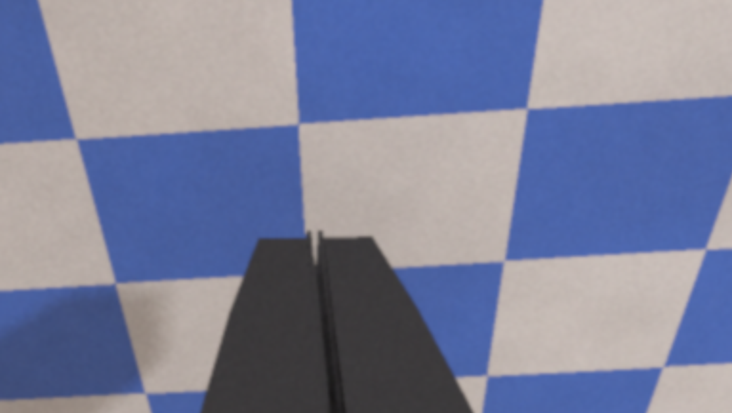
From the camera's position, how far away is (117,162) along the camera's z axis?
0.128m

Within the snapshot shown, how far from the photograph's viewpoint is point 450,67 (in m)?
0.123

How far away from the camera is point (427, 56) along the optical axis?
12.1cm

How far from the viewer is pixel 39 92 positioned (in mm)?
118

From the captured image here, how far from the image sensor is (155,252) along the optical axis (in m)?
0.142

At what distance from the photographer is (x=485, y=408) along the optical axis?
0.181 meters

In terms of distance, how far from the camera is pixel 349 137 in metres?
0.130

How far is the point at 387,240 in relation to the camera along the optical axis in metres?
0.146
